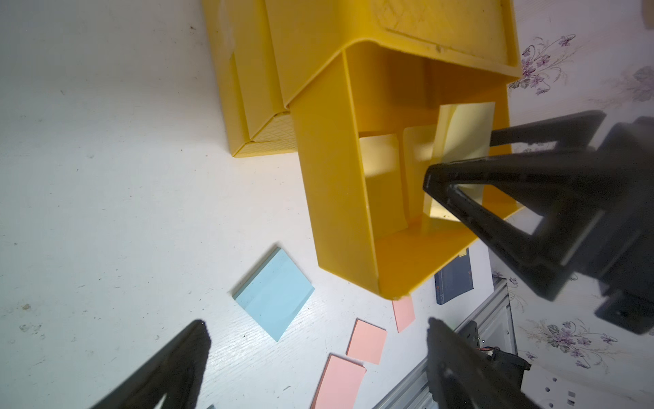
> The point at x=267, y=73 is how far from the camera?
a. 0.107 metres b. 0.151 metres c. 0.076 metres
b
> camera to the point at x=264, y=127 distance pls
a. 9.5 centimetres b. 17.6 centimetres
b
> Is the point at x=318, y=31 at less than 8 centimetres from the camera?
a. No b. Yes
a
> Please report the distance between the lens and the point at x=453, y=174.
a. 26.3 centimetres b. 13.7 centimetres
b
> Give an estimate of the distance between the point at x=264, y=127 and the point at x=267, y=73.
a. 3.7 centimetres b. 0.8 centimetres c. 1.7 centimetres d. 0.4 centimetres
a
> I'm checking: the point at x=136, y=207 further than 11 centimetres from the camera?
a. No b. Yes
b
